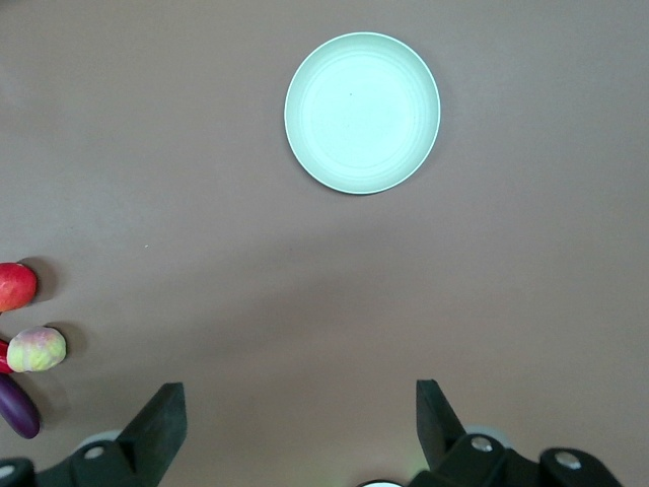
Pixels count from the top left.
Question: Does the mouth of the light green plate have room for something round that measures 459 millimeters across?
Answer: No

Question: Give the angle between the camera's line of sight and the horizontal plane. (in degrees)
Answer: 79

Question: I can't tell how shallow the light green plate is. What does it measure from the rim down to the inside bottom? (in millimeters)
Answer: 13

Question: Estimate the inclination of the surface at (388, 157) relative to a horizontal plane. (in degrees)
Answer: 3

